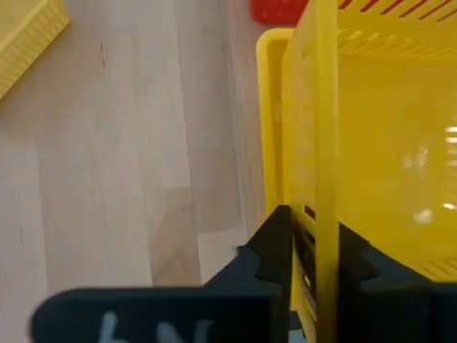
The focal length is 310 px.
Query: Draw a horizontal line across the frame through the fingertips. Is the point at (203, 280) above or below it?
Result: below
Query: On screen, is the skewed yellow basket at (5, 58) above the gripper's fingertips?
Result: yes
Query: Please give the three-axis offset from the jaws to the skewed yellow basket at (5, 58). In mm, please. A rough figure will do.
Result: left 231 mm, up 54 mm, forward 178 mm
